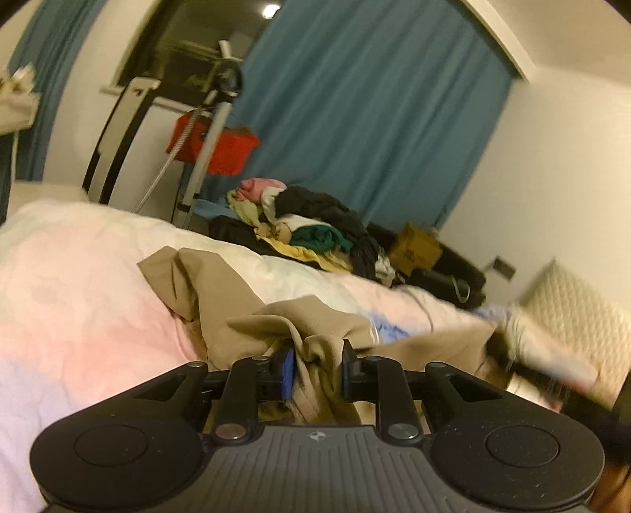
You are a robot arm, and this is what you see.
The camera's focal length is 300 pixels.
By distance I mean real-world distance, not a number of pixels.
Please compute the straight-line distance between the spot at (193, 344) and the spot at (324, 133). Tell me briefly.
Approximately 4.8 feet.
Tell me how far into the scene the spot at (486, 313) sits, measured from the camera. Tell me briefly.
I'd estimate 3.8 feet.
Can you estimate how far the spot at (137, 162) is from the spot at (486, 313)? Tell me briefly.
Just about 6.1 feet.
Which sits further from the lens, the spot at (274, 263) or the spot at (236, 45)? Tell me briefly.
The spot at (236, 45) sits farther back.
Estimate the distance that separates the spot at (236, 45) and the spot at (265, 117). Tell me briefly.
The distance is about 1.7 feet.
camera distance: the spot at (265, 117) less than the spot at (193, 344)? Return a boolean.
false
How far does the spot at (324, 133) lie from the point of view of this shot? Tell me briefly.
I'd estimate 4.9 feet.
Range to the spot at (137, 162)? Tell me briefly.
Somewhere near 4.2 feet.
